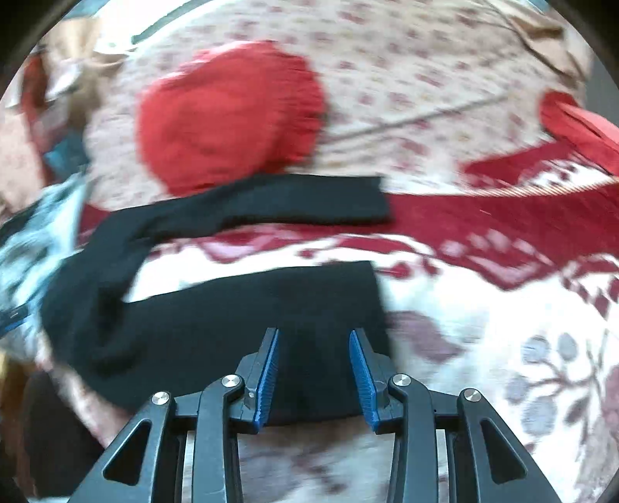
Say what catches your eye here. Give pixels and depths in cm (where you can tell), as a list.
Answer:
- floral cover (426, 69)
- pants (232, 321): 15.2 cm

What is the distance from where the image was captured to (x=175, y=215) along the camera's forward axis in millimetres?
269

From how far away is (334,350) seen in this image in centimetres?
13.2

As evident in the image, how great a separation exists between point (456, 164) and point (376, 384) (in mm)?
443

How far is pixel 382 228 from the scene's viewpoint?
0.732 ft

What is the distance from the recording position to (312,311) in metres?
0.15

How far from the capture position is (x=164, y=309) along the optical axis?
16.6 cm

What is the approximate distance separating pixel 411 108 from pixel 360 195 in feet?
0.89

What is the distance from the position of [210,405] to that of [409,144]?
0.46m

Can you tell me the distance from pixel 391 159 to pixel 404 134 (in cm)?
5.5

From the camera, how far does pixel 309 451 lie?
0.11m

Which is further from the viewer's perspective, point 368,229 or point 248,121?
point 248,121

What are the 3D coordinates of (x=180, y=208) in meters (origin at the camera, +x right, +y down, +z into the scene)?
(-0.169, -0.060, 0.280)

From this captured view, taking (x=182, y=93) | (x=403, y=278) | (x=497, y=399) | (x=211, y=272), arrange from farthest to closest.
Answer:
(x=182, y=93) → (x=211, y=272) → (x=403, y=278) → (x=497, y=399)

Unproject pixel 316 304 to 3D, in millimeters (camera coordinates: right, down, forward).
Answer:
(4, 35, 153)

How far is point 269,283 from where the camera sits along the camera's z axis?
167mm

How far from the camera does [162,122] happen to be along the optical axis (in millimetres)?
347

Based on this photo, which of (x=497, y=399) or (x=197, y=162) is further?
(x=197, y=162)
